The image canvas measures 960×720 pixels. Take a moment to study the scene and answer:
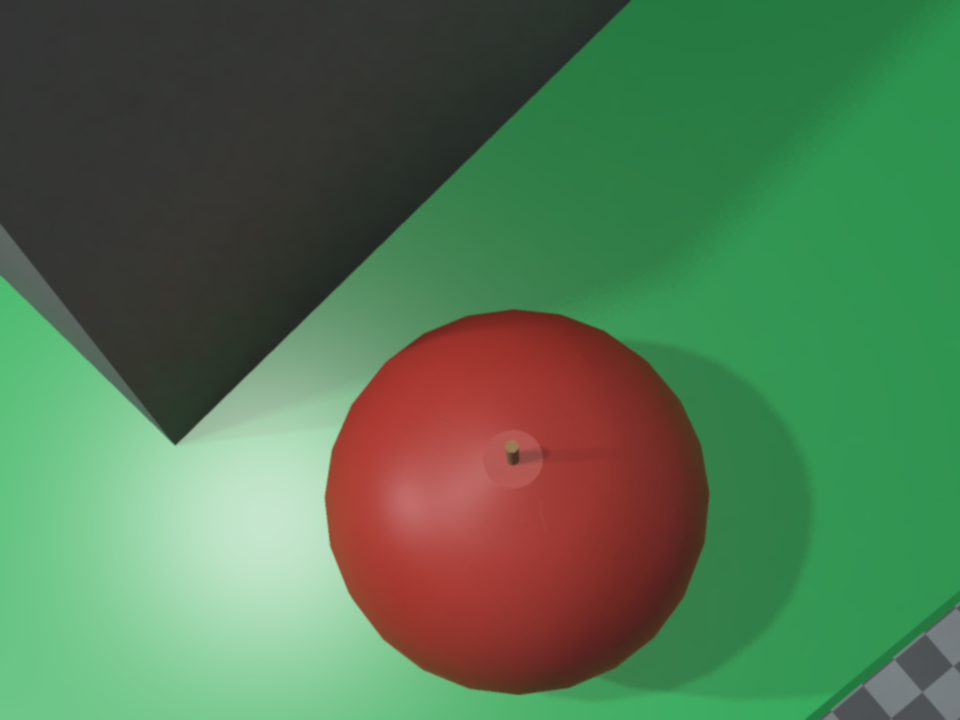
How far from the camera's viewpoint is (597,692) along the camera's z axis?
1.404 feet

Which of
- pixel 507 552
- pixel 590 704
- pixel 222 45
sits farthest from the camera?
pixel 590 704

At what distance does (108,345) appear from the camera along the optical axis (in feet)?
1.232

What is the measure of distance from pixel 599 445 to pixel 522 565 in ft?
0.090

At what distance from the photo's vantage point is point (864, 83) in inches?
18.40

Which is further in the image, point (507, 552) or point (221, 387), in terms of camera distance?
point (221, 387)

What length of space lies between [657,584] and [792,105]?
0.144 meters

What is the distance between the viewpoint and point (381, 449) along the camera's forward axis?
1.238 feet

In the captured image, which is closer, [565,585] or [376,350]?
[565,585]

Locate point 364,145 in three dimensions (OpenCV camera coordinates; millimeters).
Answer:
(-24, -45, 406)

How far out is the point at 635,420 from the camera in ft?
1.235

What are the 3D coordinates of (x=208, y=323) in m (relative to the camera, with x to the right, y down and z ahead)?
(-0.058, -0.008, 0.409)

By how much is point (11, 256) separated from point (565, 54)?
163 millimetres

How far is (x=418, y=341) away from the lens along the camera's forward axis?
0.396m

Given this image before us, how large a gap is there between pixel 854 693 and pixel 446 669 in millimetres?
976

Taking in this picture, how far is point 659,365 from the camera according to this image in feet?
1.473

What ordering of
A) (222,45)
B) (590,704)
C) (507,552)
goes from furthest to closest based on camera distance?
(590,704) > (507,552) > (222,45)

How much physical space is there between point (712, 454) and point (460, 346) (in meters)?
0.086

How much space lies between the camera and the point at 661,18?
1.557 ft

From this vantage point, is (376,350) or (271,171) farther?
(376,350)

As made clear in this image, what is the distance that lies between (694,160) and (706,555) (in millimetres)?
97

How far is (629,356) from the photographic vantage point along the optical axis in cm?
39.1

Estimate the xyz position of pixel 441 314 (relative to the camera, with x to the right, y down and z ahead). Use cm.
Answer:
(-0.9, -1.1, 45.5)
